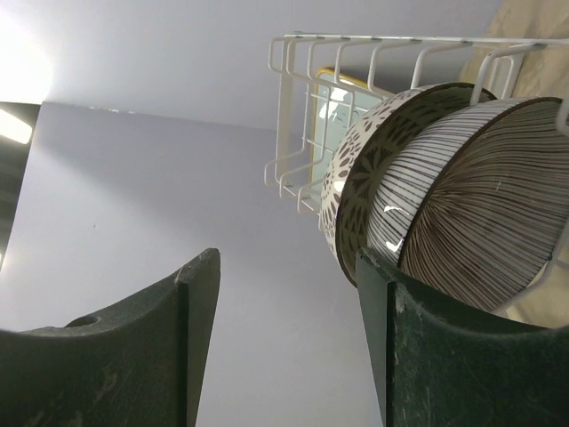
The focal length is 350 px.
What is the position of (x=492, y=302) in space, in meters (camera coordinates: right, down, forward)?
(0.104, 0.043, 0.177)

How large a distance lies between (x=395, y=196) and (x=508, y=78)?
22.3 centimetres

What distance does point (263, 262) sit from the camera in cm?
74.8

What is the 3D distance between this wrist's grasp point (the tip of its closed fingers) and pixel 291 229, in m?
0.602

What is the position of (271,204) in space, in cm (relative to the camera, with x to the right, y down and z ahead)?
(-4.1, -3.1, 76.8)

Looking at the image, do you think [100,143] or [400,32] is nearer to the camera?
[400,32]

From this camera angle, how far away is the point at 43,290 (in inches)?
31.96

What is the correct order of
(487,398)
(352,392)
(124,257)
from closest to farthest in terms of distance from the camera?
1. (487,398)
2. (352,392)
3. (124,257)

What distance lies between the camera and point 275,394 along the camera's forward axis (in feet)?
2.290

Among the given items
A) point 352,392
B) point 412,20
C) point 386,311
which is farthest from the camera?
point 352,392

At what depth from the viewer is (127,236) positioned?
80.4 centimetres

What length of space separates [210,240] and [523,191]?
0.676 m

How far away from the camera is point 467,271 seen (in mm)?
183

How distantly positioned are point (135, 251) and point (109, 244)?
0.227 ft

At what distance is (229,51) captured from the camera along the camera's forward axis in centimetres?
53.9

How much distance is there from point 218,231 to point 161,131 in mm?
287

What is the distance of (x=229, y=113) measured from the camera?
75.3 centimetres

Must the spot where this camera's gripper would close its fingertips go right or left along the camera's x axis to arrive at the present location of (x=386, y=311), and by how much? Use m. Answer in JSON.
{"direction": "right", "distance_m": 0.030}

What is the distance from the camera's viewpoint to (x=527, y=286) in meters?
0.172

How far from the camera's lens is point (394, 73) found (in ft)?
1.640

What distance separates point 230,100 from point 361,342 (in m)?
0.547

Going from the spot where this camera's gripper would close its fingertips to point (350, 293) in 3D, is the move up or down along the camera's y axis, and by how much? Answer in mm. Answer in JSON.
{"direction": "down", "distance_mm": 136}

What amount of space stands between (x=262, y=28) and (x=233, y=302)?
0.520 m

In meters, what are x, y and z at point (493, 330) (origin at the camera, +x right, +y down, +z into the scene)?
(0.037, 0.020, 0.062)

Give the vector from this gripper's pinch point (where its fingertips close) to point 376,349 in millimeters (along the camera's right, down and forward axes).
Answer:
(30, 28, -34)

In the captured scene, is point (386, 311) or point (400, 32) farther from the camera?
point (400, 32)

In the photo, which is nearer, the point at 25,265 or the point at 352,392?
the point at 352,392
